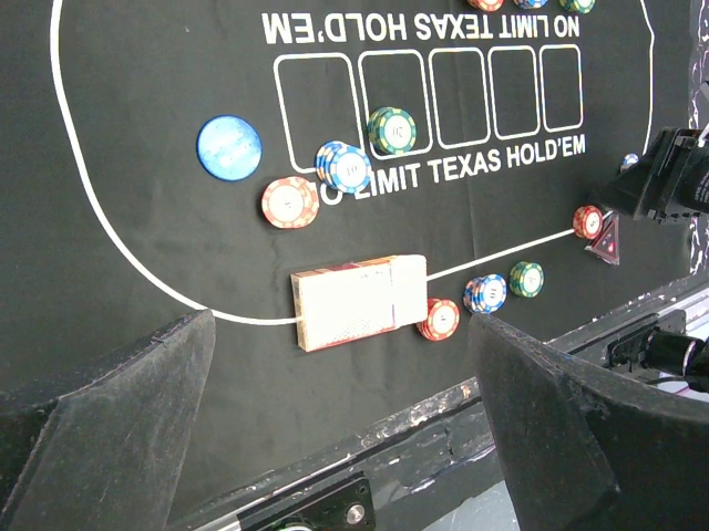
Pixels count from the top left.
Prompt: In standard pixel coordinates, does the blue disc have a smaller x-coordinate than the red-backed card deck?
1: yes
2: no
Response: 1

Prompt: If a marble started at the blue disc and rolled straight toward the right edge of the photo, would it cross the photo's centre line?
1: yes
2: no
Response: 1

